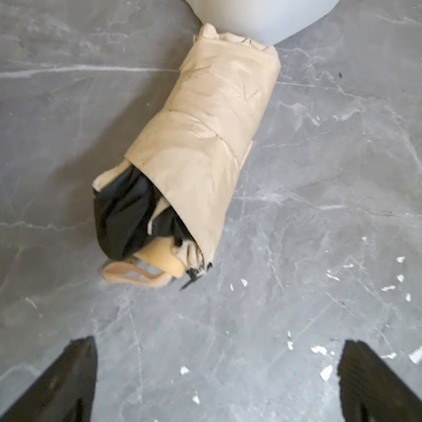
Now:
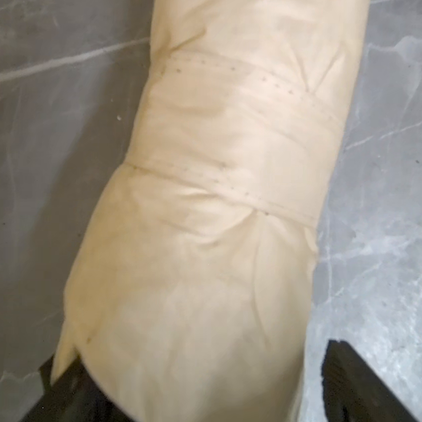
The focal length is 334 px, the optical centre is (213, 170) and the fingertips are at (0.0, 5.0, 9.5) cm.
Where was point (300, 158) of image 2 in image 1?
[237, 123]
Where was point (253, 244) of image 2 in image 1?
[214, 146]
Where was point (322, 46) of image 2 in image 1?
[253, 85]
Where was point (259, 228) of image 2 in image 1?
[218, 142]
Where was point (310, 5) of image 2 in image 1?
[251, 68]
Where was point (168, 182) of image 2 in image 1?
[186, 114]
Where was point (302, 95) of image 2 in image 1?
[242, 99]
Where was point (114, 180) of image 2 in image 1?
[159, 114]
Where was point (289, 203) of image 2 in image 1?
[230, 139]
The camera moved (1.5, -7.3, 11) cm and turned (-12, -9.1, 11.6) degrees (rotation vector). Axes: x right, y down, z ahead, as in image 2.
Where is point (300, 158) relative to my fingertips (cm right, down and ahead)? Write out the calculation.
Same point in image 1: (237, 123)
Lens distortion: small, but non-square pixels can throw off triangulation
Estimated depth ≈ 8.5 cm
Right of the camera = (x − centre x) × depth ÷ focal length = (300 − 213) × 8.5 ÷ 334 = 2.2 cm
Down from the camera = (y − centre y) × depth ÷ focal length = (158 − 170) × 8.5 ÷ 334 = -0.3 cm
Offset = (right, down, depth) − fingertips = (2.2, -0.3, 8.5) − (0.0, 5.0, 9.5) = (2.2, -5.3, -1.0) cm
Would the fingertips close on that exact spot? no
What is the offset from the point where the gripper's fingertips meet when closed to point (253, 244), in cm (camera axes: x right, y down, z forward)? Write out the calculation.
Same point in image 1: (214, 146)
Lens distortion: small
Corrected for the turn = (214, 146) rotated by (12, 9.1, -11.6) degrees = (256, 68)
Disparity in y = 68 − 244 = -176 px
Pixels from centre = 68 − 170 = -102 px
Depth = (focal length × move down − pixels from centre × move ahead) ÷ disparity = (334 × (-7.3) − (-102) × 11) ÷ (-176) = (-2438.2 − (-1122)) ÷ (-176) = -1316.2 ÷ (-176) = 7.5 cm
Right of the camera = (x − centre x) × depth ÷ focal length = (253 − 213) × 7.5 ÷ 334 = 0.9 cm
Down from the camera = (y − centre y) × depth ÷ focal length = (244 − 170) × 7.5 ÷ 334 = 1.7 cm
Offset = (right, down, depth) − fingertips = (0.9, 1.7, 7.5) − (0.0, 5.0, 9.5) = (0.9, -3.3, -2.0) cm
Would the fingertips close on that exact spot? no
